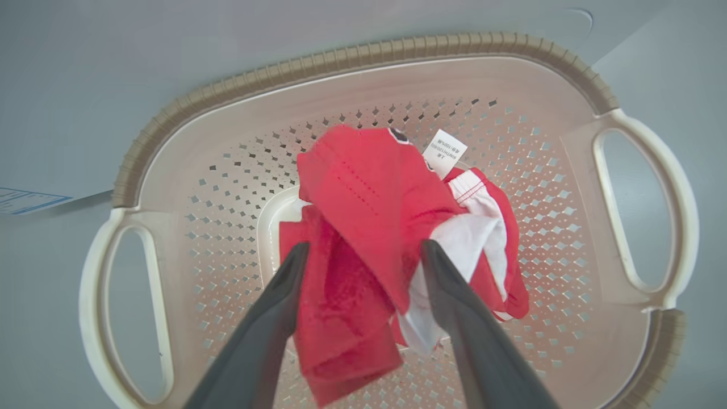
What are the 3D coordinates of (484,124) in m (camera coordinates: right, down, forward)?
(0.081, -0.063, 0.188)

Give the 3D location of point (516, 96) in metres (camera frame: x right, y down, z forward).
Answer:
(0.090, -0.072, 0.163)

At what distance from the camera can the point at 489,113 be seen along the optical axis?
181mm

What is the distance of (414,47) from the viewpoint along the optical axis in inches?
6.13

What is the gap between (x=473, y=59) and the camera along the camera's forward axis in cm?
15.7

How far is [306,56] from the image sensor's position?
0.155 meters

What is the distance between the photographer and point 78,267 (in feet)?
0.763

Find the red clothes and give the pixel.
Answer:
[363,193]

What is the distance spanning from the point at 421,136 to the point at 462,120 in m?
0.036

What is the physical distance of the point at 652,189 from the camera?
35.9 centimetres

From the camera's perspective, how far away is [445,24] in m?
0.167

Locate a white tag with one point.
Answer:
(445, 152)

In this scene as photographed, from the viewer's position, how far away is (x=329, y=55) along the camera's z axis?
0.497 feet

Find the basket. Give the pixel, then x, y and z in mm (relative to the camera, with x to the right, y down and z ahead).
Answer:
(363, 50), at (-1, -93, 153)

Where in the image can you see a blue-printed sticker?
(25, 199)

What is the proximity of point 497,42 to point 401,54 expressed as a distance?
5.1 centimetres
